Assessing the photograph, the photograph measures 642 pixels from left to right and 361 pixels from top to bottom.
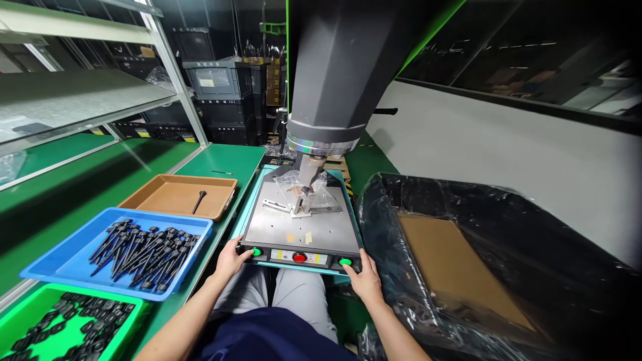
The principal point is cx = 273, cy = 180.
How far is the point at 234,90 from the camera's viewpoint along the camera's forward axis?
46.83 inches

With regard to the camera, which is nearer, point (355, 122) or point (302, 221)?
point (355, 122)

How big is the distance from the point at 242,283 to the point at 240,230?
239 millimetres

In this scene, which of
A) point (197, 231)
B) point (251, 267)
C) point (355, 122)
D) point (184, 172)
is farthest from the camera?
point (184, 172)

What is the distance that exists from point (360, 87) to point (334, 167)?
163.3cm

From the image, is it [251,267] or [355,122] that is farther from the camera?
[251,267]

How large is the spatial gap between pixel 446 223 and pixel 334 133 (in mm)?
1003

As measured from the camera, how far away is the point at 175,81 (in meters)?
0.737

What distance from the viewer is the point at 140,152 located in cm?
113.1

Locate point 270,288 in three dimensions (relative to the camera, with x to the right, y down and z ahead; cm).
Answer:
(-1.4, 59.4, 65.0)

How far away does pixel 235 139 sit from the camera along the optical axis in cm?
157.5

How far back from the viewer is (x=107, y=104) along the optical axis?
565mm

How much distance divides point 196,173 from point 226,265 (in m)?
0.589

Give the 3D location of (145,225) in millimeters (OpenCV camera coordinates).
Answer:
(-450, 208, 548)

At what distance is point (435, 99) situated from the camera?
162.1 cm

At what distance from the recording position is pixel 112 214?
0.540 metres

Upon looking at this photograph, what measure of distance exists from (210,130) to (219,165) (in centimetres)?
83.8

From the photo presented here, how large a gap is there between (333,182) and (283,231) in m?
0.392

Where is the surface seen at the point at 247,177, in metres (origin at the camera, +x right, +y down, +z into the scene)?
(-0.131, -0.021, 0.768)

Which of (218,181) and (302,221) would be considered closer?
(302,221)

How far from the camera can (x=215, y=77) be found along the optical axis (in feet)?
3.692

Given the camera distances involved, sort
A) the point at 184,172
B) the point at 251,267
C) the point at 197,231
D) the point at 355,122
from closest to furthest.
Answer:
the point at 355,122, the point at 197,231, the point at 251,267, the point at 184,172

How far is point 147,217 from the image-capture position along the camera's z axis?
1.883 ft
